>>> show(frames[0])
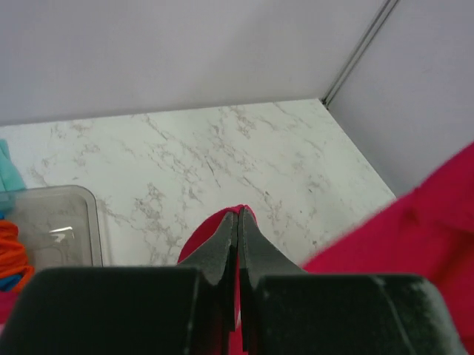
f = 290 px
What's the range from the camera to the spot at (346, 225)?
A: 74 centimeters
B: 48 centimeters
A
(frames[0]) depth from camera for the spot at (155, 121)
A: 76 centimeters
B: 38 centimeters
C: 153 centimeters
A
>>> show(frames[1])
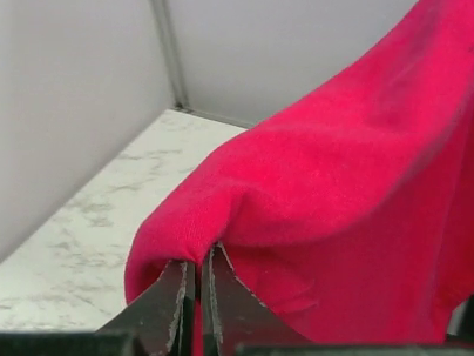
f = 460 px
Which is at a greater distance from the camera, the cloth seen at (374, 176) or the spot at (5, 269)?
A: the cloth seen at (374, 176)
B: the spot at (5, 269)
B
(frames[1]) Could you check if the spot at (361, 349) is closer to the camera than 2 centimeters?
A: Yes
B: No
B
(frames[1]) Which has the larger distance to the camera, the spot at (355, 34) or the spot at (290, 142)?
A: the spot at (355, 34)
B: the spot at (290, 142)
A
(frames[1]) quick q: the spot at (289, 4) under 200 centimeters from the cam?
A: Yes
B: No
A
